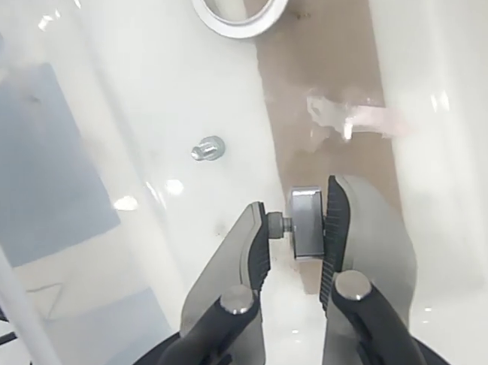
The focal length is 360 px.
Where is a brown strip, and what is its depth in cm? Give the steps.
Pixel: (319, 51)
Opposite edges: (256, 47), (371, 24)
Size in the image = √((371 - 256)² + (47 - 24)²) = 117 px
Physical size ≈ 5.6 cm
Distance from the camera = focal length · physical size / size in the image = 360 · 5.6 / 117 = 17.2 cm
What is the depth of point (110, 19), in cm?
19.0
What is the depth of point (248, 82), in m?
0.186
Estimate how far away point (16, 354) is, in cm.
107.2
